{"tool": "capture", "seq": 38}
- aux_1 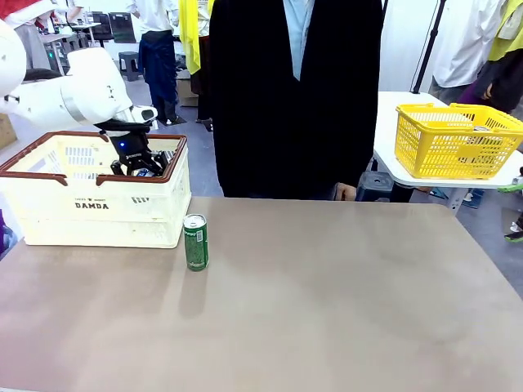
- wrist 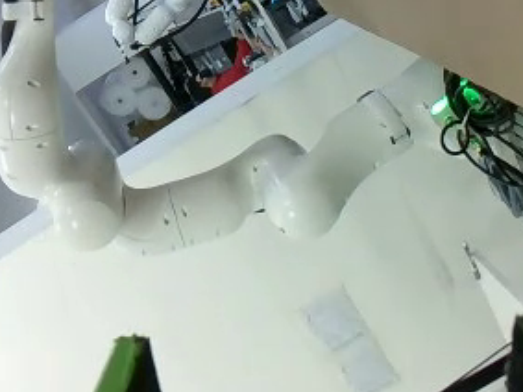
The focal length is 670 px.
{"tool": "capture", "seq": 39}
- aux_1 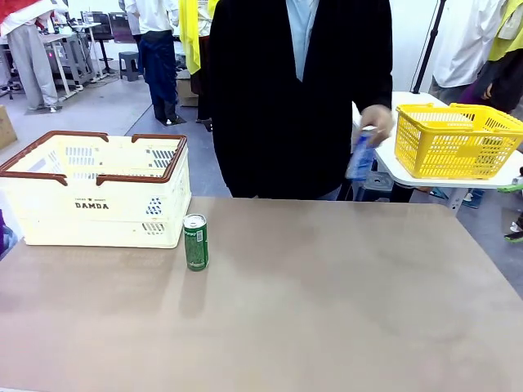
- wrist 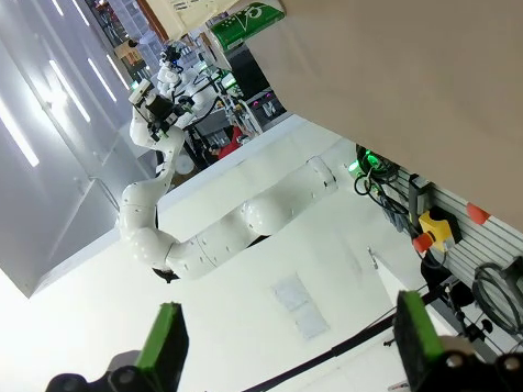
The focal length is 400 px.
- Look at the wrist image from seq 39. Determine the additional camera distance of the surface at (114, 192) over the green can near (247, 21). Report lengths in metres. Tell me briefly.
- I'd say 3.6 m.
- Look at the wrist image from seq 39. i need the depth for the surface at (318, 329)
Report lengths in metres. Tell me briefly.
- Roughly 2.5 m.
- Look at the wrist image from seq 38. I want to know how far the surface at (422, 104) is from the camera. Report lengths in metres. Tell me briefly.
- Roughly 1.0 m from the viewpoint.
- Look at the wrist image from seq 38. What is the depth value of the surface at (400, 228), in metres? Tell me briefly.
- Close to 2.2 m.
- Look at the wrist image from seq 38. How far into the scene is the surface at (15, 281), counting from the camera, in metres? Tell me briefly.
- Around 2.0 m.
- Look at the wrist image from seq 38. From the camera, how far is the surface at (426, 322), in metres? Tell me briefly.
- I'd say 2.4 m.
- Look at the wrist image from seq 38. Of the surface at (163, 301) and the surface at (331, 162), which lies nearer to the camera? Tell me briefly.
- The nearer one is the surface at (331, 162).
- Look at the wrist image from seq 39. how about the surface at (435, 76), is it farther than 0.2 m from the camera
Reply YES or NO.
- YES
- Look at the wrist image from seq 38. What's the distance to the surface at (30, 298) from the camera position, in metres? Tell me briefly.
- Its depth is about 2.0 m.
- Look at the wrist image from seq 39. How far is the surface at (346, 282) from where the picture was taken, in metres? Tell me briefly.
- 2.4 m or so.
